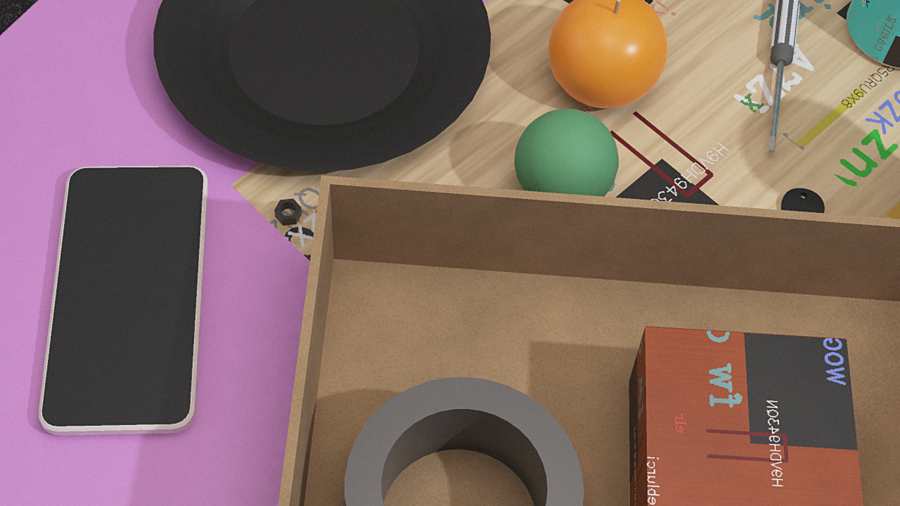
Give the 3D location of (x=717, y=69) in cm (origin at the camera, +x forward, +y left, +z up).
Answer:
(83.1, -16.0, 11.0)

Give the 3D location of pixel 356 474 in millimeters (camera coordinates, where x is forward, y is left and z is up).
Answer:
(632, 42, -101)

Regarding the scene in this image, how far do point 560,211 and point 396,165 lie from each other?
0.127 meters

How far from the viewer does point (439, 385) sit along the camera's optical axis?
658 millimetres

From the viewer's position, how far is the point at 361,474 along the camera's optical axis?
0.633m

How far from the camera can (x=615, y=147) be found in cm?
74.6

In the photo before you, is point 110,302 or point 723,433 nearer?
point 723,433

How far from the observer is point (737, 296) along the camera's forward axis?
2.448 ft

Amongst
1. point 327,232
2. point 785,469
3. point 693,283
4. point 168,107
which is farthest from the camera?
point 168,107

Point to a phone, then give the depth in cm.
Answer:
[126,302], 72.2 cm

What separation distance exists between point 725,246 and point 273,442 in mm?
251

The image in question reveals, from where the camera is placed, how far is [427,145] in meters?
0.792

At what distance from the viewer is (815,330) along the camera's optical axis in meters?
0.738

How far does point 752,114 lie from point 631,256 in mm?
147

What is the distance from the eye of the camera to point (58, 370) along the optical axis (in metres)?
0.700

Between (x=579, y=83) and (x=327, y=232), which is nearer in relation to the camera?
(x=327, y=232)

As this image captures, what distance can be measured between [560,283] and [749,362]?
12.6 centimetres

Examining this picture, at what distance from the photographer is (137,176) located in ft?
2.501
